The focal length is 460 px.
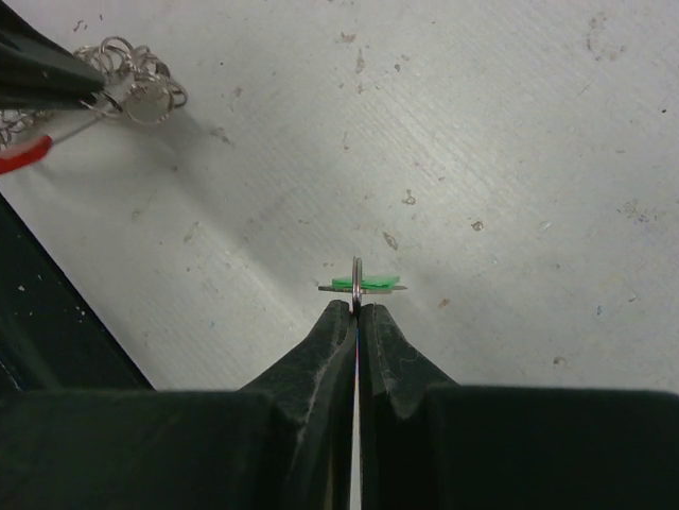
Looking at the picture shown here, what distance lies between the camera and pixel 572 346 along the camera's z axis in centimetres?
21.9

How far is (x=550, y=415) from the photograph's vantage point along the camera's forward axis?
32mm

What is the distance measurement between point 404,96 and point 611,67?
0.338 ft

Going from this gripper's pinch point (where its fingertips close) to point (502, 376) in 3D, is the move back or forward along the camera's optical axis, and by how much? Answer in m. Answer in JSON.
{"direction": "forward", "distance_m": 0.076}

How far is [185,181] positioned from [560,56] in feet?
0.697

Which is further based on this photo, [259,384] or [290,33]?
[290,33]

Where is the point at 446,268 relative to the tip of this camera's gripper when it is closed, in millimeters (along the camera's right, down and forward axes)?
(49, -11, 85)

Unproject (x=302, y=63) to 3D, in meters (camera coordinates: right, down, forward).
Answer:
(-0.020, -0.106, 0.255)

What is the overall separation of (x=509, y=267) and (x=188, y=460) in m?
0.218

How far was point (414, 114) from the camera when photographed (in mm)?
240

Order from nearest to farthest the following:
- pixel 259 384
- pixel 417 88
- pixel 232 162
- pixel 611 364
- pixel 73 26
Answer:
pixel 259 384 < pixel 611 364 < pixel 417 88 < pixel 232 162 < pixel 73 26

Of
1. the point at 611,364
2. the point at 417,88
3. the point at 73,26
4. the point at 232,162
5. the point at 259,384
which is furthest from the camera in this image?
the point at 73,26

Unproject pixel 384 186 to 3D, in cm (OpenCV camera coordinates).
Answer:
(2.4, -3.6, 24.3)

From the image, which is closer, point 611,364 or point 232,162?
point 611,364

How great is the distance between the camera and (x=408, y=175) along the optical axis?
0.787 ft

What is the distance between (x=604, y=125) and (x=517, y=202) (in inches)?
2.21

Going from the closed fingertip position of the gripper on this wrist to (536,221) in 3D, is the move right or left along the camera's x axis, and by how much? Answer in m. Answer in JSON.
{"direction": "right", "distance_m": 0.093}

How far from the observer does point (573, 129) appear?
0.728 ft

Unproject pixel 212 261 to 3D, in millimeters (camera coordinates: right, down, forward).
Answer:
(-71, 4, 263)

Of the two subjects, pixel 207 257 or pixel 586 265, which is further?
pixel 207 257

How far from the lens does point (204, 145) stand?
267 mm

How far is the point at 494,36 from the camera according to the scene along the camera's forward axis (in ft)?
0.762

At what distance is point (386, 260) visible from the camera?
24.1 cm

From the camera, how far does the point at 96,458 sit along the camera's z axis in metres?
0.032

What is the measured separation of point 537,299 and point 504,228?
0.038 m

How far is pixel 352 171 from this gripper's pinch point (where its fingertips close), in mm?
116

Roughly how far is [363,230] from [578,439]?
21.5 centimetres
